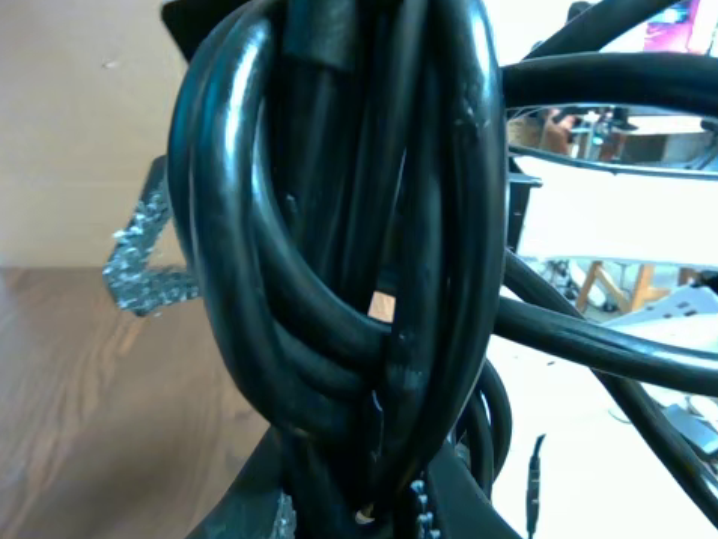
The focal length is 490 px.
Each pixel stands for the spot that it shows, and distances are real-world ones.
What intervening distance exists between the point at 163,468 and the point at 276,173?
0.565 meters

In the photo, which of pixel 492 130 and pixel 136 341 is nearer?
pixel 492 130

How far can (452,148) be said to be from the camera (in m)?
0.066

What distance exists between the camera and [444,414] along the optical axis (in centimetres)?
7.2

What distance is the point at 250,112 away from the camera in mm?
64

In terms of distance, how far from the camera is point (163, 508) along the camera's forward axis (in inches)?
19.61

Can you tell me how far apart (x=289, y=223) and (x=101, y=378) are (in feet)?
2.327

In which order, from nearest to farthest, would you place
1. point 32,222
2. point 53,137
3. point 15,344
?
point 15,344 < point 53,137 < point 32,222

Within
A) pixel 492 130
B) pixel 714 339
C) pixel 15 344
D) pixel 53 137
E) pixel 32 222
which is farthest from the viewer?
pixel 32 222

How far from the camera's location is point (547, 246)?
303 millimetres

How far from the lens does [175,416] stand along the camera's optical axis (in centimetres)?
61.0

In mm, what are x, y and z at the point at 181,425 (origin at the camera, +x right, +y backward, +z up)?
(-218, -597, -191)

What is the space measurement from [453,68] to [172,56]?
86.5 centimetres

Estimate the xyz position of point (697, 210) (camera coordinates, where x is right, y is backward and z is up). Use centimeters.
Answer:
(21.0, -30.1, 3.7)

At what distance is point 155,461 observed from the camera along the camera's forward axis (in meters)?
0.549

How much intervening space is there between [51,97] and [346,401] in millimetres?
954

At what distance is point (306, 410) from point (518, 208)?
250 millimetres

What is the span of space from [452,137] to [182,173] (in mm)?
36

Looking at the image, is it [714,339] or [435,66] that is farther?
[714,339]

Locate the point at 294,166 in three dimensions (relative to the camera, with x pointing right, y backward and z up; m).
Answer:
(-0.009, -0.071, 0.015)

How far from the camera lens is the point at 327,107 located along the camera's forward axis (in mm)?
69

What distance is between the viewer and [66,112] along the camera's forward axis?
828 millimetres
